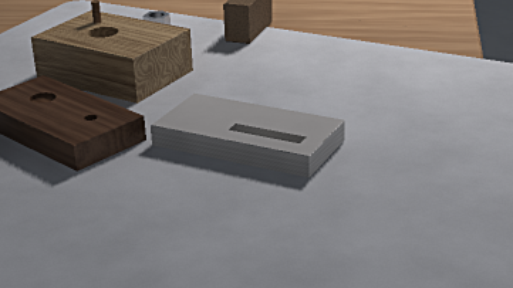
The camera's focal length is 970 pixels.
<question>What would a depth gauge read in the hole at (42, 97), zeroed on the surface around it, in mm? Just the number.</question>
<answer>3</answer>
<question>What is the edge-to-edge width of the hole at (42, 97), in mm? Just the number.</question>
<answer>17</answer>
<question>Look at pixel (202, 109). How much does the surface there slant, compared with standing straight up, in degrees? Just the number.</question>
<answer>90</answer>
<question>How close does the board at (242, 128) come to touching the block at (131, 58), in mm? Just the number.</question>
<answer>44</answer>
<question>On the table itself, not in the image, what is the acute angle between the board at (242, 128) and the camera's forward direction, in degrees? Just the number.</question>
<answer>62</answer>
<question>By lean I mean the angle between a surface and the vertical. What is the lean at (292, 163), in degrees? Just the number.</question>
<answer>0</answer>
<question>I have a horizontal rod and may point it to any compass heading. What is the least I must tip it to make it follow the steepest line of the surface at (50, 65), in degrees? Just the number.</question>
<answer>90</answer>
